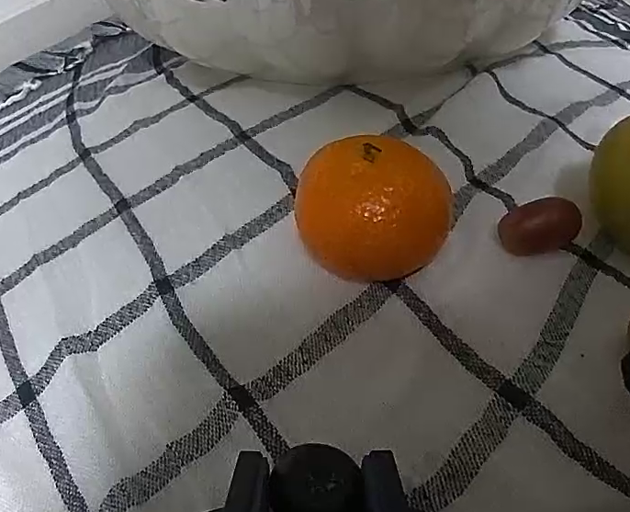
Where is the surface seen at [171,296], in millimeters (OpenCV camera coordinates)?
(-45, 12, 174)

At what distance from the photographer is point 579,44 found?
0.29m

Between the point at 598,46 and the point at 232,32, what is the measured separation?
21.7cm

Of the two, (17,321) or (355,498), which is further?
(17,321)

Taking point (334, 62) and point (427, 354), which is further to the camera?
point (334, 62)

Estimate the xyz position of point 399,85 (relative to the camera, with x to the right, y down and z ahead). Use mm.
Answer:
(40, -81, 259)

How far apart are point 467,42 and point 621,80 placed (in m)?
0.10

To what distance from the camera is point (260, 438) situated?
0.14 m

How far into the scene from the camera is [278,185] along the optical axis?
211 mm

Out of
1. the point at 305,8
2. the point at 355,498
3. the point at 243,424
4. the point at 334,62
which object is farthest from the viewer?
the point at 334,62

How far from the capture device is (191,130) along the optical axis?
250mm

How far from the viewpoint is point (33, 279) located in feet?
0.62

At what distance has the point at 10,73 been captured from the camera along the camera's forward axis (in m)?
0.34

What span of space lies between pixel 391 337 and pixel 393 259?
0.071 feet

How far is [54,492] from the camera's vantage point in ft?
0.42

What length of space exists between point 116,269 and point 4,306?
0.149 ft

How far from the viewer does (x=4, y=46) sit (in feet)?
1.13

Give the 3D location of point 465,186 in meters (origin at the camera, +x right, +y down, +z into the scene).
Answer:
(0.054, -0.026, 0.200)

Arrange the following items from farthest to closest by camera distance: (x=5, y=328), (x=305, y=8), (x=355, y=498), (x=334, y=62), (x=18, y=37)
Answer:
1. (x=18, y=37)
2. (x=334, y=62)
3. (x=305, y=8)
4. (x=5, y=328)
5. (x=355, y=498)

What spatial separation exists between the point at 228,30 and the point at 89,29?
211mm

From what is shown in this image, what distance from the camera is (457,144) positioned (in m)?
0.22

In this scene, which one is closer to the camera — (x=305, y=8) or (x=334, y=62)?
(x=305, y=8)

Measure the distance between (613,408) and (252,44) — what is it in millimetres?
188
